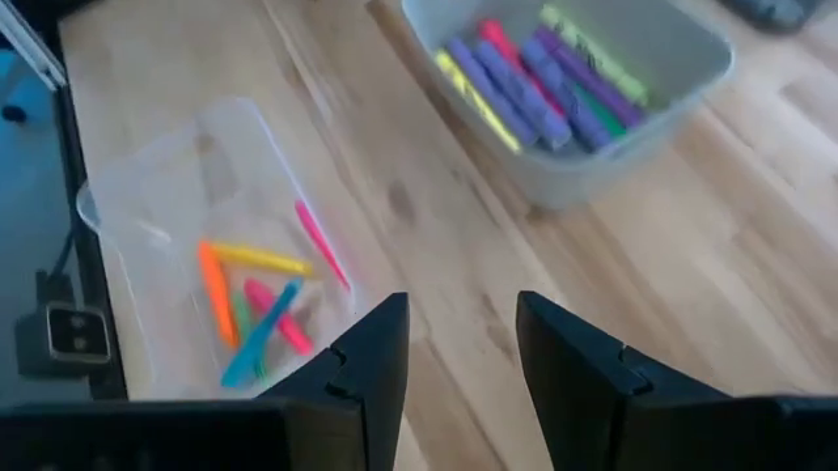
**Question:** Sweeping the pink marker located at 307,220 closer to the purple marker located at 513,83: fingers go on which side of the pink marker located at 307,220, right or left, in the camera view?
**Answer:** Left.

**Question:** Which direction in the camera image, right or left, would you advise sending the gripper so it ends up nearer the purple marker located at 513,83?
**Answer:** Right.

